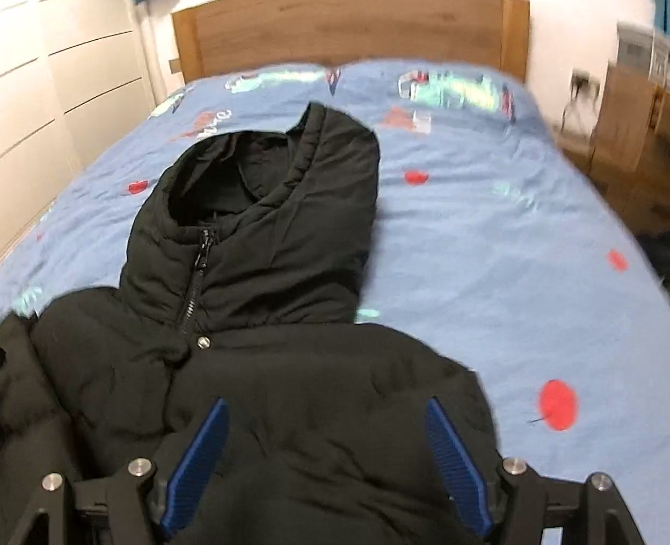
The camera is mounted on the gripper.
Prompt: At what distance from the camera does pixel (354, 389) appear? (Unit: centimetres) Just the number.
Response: 20.9

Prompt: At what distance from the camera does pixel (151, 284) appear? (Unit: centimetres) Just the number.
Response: 29.3

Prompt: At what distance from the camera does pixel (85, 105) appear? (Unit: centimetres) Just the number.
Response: 99.4

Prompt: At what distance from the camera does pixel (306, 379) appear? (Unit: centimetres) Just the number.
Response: 21.8

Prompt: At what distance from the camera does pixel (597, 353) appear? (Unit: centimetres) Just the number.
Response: 26.0

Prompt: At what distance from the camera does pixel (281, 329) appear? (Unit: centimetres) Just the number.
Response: 25.8

